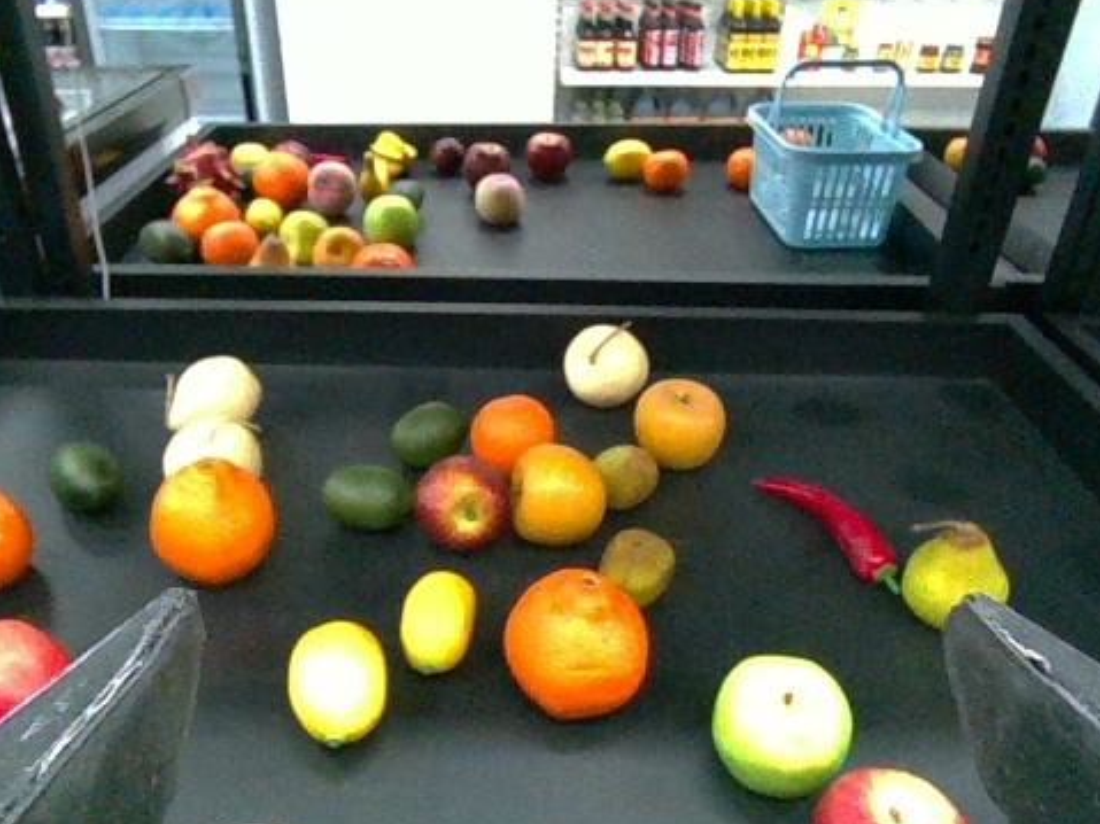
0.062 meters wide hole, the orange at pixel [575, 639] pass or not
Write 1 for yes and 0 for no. 0
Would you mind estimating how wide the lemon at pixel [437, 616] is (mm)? 50 millimeters.
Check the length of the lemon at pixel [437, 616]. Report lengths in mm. 71 millimeters.
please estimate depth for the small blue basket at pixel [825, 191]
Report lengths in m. 1.404 meters.
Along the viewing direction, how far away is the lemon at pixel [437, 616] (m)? 0.642 meters.
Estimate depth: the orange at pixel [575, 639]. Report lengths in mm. 588 millimeters.
